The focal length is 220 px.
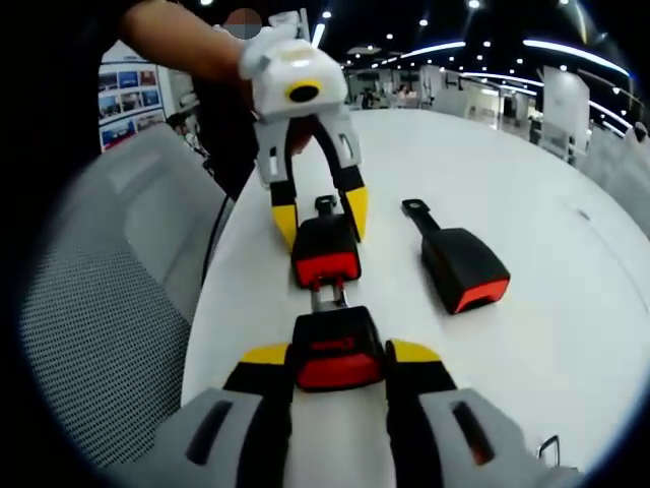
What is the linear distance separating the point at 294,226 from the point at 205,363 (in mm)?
139

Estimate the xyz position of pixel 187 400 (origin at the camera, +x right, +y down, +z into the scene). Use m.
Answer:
(-0.104, 0.108, 0.098)

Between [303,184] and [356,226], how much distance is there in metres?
0.18

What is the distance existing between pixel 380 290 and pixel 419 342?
0.169 feet

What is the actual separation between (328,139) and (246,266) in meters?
0.14

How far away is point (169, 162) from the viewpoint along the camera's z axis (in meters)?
0.22

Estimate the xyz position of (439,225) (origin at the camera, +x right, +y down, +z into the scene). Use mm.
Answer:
(115, -26, 211)

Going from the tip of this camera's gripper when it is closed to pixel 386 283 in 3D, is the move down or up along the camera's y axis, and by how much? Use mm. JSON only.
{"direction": "up", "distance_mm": 35}

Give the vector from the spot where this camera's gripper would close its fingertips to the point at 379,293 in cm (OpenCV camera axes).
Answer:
(3.1, -2.8, 3.2)

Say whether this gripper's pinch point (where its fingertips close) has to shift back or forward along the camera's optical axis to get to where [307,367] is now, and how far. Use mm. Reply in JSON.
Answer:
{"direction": "back", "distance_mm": 29}

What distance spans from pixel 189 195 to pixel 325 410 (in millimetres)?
300

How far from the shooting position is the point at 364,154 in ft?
1.41

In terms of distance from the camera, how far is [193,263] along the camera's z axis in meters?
0.23

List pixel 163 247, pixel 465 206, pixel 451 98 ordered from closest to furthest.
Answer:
pixel 163 247 < pixel 465 206 < pixel 451 98

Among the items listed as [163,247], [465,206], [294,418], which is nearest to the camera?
[294,418]

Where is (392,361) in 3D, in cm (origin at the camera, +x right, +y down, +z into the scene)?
(2.9, 5.5, 9.1)

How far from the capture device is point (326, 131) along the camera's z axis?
6.82 inches

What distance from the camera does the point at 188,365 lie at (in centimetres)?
12.1

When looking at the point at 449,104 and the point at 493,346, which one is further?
the point at 449,104

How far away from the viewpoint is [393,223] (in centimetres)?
22.3

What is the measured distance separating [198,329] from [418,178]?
13.72 inches

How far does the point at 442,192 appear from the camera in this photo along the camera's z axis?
0.27 meters

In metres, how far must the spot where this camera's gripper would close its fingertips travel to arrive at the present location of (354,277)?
0.06

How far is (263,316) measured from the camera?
6.06 inches

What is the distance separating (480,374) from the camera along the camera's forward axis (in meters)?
0.09

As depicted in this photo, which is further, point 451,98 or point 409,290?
point 451,98

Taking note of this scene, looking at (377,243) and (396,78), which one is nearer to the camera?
(377,243)
